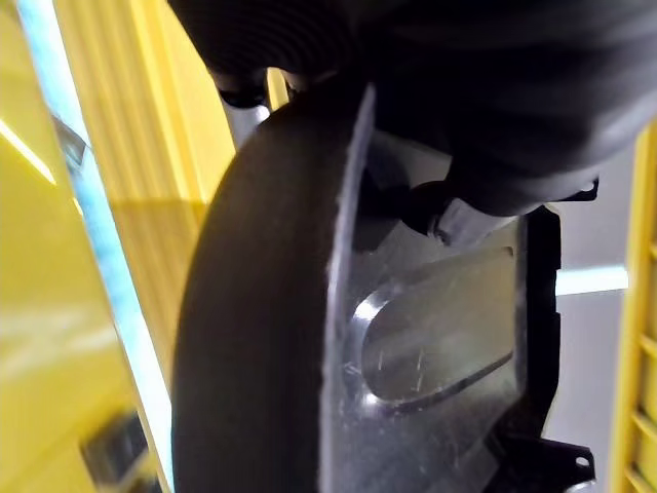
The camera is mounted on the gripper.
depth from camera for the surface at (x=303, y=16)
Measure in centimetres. 6.3 cm
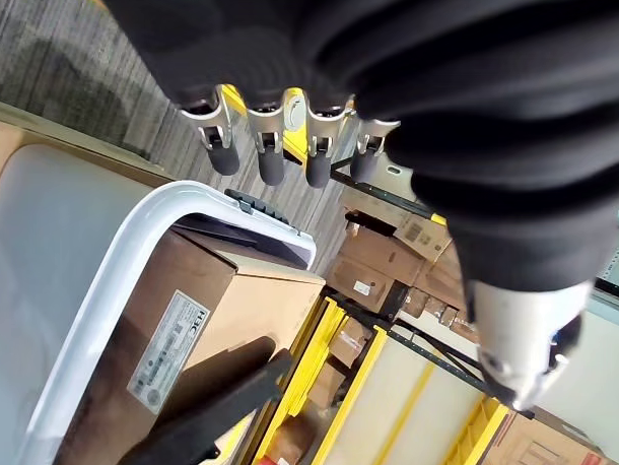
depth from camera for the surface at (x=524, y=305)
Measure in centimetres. 6.7 cm
